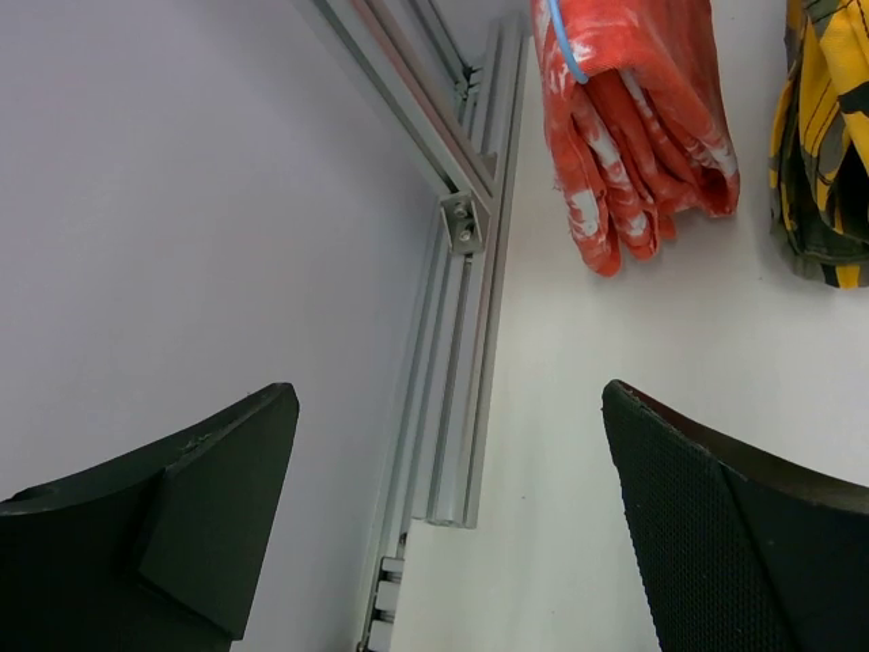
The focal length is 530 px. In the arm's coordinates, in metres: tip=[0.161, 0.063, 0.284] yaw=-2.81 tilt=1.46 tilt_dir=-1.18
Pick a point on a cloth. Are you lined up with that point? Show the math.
Cloth: at (638, 139)
Going straight down, the gripper lands at: (635, 555)
Error right in the image ≈ 0.070 m
Error up in the image ≈ 0.200 m
Image right, in the arm's axes = (cos(yaw), sin(yaw)) = (cos(-2.81), sin(-2.81)) = (-0.946, -0.326)
Image up, in the arm's axes = (-sin(yaw), cos(yaw)) = (0.326, -0.946)
Move = error right · image right + error up · image up = 0.070 · (-0.946, -0.326) + 0.200 · (0.326, -0.946) = (-0.001, -0.212) m
Goal = tip + move = (0.161, 0.063) + (-0.001, -0.212) = (0.160, -0.149) m
Distance to move = √((-0.001)² + (-0.212)²) = 0.212 m
Lined up (within 0.02 m)? 0.212 ≥ 0.02, so no
